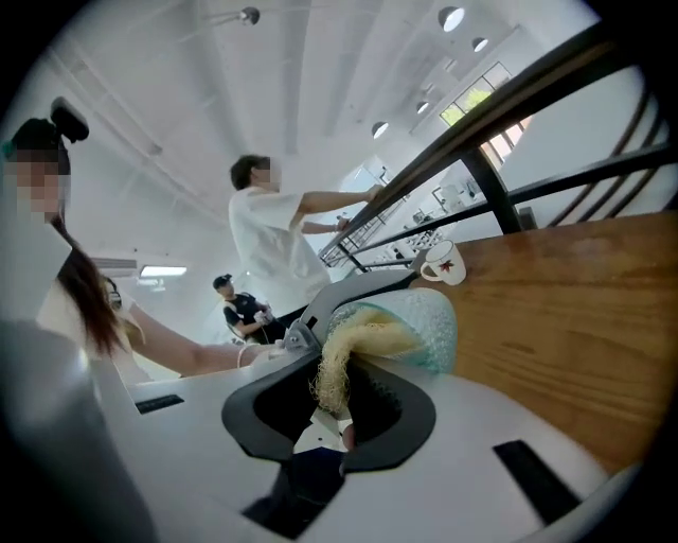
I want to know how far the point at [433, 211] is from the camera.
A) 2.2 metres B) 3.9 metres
B) 3.9 metres
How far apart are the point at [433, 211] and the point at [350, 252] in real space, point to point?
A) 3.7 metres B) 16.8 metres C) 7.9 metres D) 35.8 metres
A) 3.7 metres
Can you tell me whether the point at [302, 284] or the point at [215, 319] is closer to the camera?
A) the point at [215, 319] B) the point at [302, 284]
B) the point at [302, 284]
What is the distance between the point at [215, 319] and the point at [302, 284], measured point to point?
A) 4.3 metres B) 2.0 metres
A) 4.3 metres
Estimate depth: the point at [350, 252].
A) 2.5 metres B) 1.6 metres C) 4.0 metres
B) 1.6 metres
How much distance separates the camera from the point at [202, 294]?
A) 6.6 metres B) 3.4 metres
B) 3.4 metres
